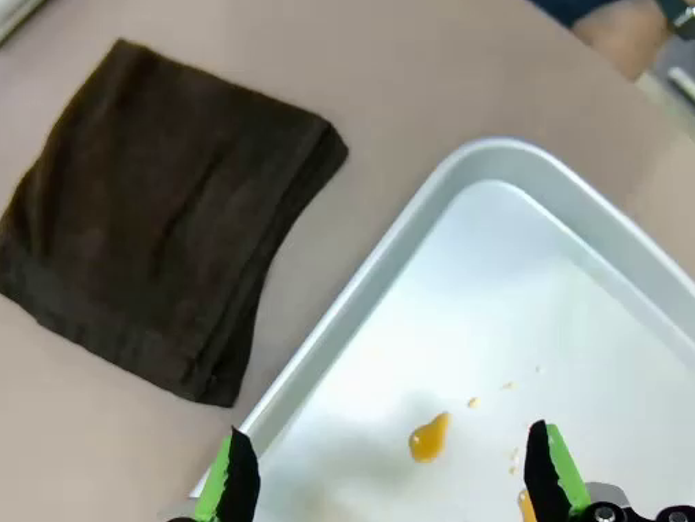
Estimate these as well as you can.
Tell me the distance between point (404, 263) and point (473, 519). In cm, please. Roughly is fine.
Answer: Approximately 14 centimeters.
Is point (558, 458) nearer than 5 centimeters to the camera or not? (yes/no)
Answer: no
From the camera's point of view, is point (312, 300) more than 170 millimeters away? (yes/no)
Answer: yes
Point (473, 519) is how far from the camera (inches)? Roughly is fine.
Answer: Point (473, 519) sits about 9 inches away.
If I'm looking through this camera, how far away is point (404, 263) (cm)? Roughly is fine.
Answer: Roughly 25 centimeters.
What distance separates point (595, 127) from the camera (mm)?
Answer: It's roughly 287 millimeters from the lens.
